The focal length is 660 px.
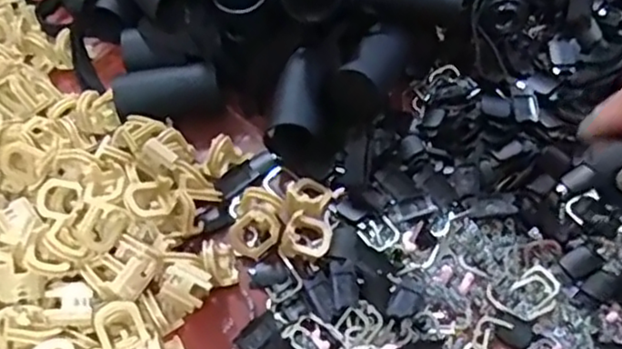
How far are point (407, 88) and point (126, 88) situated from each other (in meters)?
0.164

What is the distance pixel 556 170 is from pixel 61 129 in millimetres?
275

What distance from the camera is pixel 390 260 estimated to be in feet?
1.092

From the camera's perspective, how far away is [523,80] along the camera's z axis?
37.2 centimetres

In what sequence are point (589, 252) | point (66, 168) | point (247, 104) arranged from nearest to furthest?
1. point (589, 252)
2. point (66, 168)
3. point (247, 104)

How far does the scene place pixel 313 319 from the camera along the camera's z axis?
32.5cm

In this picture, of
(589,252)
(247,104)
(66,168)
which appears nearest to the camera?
(589,252)

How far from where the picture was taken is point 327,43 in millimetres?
362

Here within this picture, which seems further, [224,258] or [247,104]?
[247,104]

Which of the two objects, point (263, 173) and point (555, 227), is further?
point (263, 173)

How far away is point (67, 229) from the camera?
329 millimetres

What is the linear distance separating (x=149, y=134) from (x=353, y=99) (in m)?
0.116

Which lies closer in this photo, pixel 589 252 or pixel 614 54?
pixel 589 252

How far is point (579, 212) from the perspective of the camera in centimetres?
33.6

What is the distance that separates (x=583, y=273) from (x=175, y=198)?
20.9 cm

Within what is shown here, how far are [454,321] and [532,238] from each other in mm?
58

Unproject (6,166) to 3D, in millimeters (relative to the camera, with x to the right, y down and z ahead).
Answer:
(-162, -4, 349)

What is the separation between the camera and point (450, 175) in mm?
351

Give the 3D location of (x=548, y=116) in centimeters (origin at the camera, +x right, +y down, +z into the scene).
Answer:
(12.8, -3.1, 35.3)

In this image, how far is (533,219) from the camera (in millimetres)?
336

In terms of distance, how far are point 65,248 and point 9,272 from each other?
0.091 feet

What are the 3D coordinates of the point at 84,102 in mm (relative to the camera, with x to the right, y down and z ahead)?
(-132, -42, 383)

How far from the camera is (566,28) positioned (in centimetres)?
38.4
